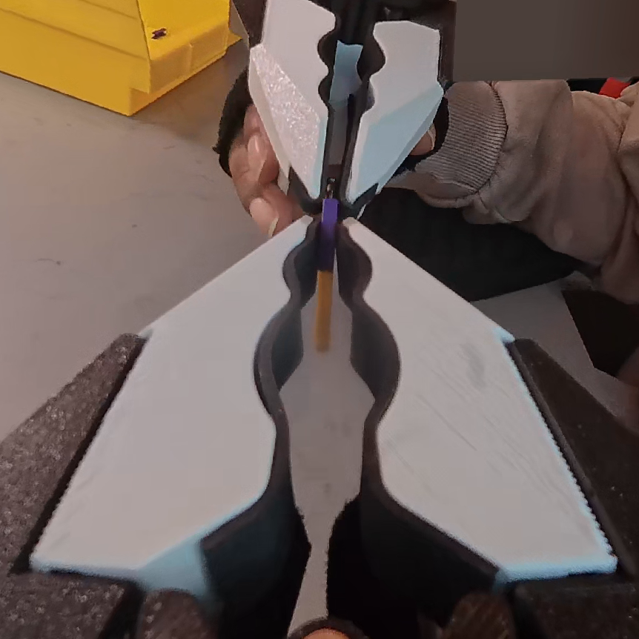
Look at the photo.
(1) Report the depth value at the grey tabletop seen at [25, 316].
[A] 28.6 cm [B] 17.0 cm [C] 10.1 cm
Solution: A
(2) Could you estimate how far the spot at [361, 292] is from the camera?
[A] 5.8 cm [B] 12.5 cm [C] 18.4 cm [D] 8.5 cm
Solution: B
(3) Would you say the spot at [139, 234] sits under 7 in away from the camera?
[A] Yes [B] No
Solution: B
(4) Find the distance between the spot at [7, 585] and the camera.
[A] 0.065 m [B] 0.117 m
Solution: A
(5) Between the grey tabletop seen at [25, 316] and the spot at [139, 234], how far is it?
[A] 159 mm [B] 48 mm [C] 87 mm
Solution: C
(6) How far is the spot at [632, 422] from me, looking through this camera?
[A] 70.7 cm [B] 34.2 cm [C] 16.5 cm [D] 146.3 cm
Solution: B
